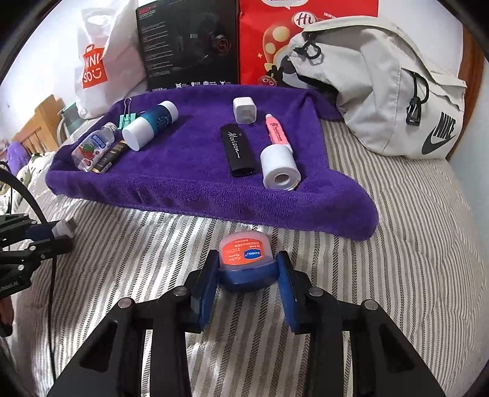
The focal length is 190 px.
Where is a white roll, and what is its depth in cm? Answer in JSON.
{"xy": [279, 169], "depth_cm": 13.4}
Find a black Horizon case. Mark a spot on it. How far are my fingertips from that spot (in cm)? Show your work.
Where the fingertips would meet: at (249, 259), depth ≈ 12.9 cm
Black Horizon case: at (238, 150), depth ≈ 17.2 cm
Forward = object depth − fingertip depth = 17.2 − 12.9 = 4.3 cm
Right of the fingertips ≈ -1.1 cm
Down from the fingertips ≈ -9.1 cm
Total distance = √(forward² + right² + down²) = √(4.3² + (-1.1)² + (-9.1)²) = 10.1 cm
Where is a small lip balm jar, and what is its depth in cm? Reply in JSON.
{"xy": [244, 253], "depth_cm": 10.8}
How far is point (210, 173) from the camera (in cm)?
16.9
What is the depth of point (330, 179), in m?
0.112
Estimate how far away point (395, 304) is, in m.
0.095
